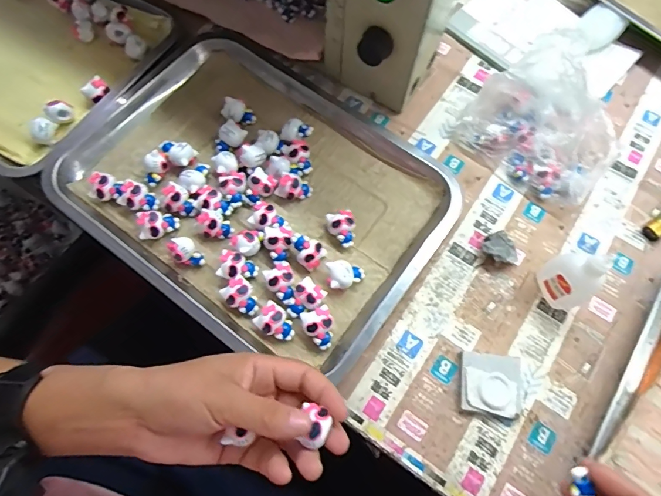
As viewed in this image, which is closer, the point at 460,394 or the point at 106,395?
the point at 106,395

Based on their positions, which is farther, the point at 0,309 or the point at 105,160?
the point at 0,309

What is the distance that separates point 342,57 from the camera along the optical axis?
442 millimetres

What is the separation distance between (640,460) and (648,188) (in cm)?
26.9

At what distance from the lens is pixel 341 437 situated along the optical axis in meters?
0.274

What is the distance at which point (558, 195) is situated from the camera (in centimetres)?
41.7

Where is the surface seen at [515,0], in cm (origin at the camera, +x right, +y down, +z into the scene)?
(23.3, -31.0, 51.9)

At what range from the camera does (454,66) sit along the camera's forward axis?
1.592 ft

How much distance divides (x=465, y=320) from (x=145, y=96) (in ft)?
1.313

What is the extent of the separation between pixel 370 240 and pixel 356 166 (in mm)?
83

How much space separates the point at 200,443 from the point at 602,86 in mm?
548

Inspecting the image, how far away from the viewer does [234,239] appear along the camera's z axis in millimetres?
383

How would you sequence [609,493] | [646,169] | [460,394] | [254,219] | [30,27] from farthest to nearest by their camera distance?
1. [30,27]
2. [646,169]
3. [254,219]
4. [460,394]
5. [609,493]

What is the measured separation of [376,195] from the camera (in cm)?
42.0

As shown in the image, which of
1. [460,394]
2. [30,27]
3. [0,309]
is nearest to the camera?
[460,394]

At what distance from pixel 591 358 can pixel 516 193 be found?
6.76 inches

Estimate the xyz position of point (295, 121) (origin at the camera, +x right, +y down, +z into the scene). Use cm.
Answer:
(-3.5, -12.9, 42.4)

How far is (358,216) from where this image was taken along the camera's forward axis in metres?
0.410

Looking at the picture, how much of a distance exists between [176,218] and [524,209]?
0.346m

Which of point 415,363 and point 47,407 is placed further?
point 415,363

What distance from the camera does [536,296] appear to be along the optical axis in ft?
1.283

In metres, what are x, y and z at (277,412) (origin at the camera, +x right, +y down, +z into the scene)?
(-0.033, 0.103, 0.260)

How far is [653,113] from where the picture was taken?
0.470 metres
